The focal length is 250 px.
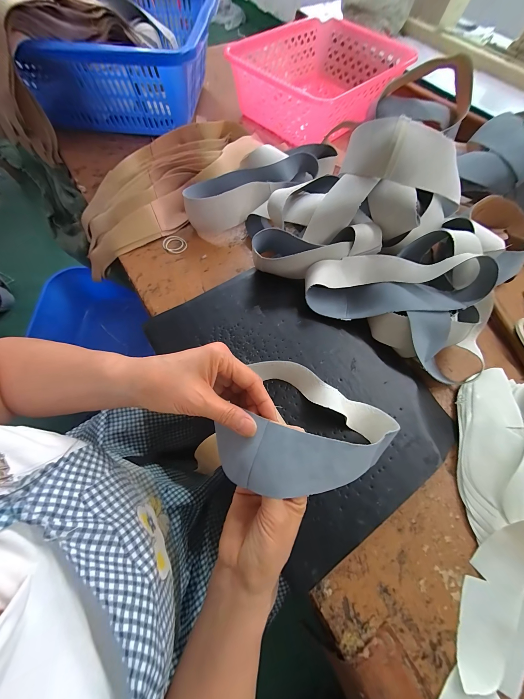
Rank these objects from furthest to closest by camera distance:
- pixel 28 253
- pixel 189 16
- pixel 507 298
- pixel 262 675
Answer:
pixel 28 253 → pixel 262 675 → pixel 189 16 → pixel 507 298

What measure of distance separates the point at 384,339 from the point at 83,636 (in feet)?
1.408

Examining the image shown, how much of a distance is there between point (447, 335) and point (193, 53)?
2.244 ft

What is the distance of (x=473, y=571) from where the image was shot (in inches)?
11.89

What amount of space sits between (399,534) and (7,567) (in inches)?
15.12

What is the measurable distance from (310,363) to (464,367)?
26.3 centimetres

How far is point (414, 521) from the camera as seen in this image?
32.3 cm

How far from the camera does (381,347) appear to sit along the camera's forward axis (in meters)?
0.398

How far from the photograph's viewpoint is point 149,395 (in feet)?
0.680

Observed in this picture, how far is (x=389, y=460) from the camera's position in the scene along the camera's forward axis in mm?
333

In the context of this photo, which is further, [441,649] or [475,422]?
[475,422]

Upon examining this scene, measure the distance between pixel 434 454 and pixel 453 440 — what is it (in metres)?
0.058

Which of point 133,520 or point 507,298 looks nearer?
point 133,520

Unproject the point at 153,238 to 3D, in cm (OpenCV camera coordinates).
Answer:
(-21.4, -21.7, 48.5)

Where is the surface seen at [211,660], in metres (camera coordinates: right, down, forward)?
(-0.044, 0.268, 0.213)

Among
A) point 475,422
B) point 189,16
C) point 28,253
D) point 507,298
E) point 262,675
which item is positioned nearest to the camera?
point 475,422

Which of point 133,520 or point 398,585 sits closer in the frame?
point 133,520

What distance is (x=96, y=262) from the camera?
505 mm

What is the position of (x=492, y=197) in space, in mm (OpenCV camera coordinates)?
(447, -295, 479)

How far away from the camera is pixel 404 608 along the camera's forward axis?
287 millimetres

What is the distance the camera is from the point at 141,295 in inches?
17.47

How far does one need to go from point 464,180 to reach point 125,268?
0.673 metres

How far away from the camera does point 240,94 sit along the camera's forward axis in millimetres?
638
